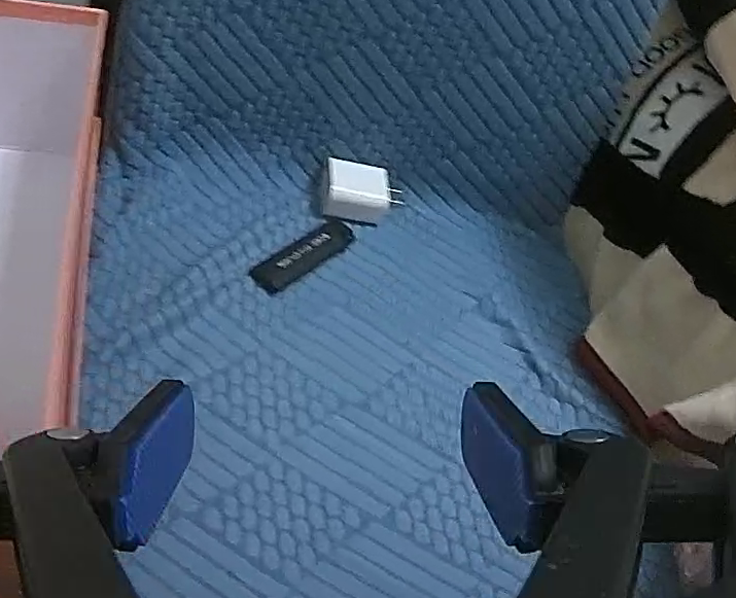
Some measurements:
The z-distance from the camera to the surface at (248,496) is 0.381 m.
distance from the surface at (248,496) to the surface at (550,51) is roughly 0.349 m
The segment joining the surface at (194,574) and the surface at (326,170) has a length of 0.307 m.
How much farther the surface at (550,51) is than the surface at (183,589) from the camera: 0.169 m.
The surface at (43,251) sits 0.440 m from the camera.
